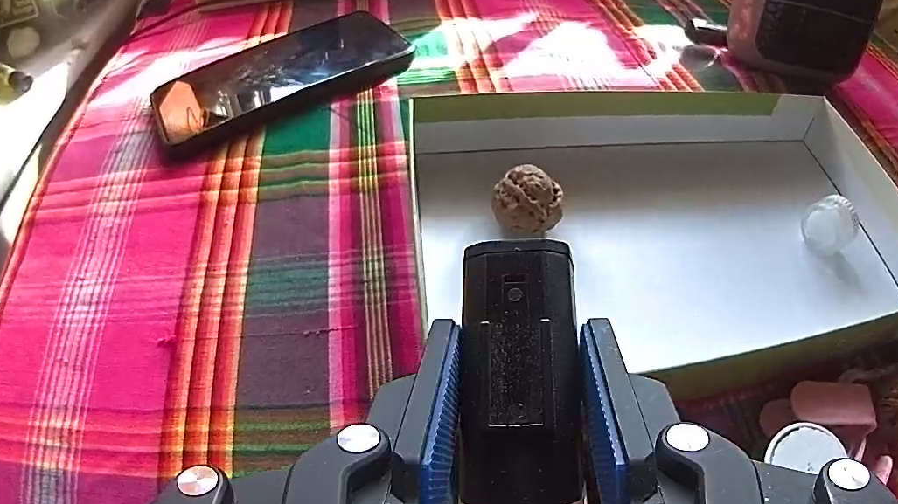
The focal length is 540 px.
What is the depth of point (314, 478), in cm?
6.7
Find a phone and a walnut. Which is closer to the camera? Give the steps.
Phone: pixel (331, 59), depth ≈ 30.1 cm
Walnut: pixel (525, 201), depth ≈ 21.6 cm
Comparison: 21.6 < 30.1
Closer to the camera: walnut
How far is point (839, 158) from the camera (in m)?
0.273
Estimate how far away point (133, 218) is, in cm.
21.7
